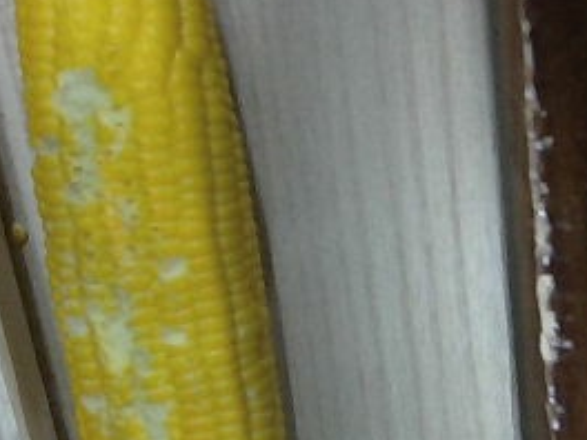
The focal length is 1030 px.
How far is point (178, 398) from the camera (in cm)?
23.6
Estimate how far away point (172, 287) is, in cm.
22.9
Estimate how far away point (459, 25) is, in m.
0.253
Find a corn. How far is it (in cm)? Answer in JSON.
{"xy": [134, 123], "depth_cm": 21.9}
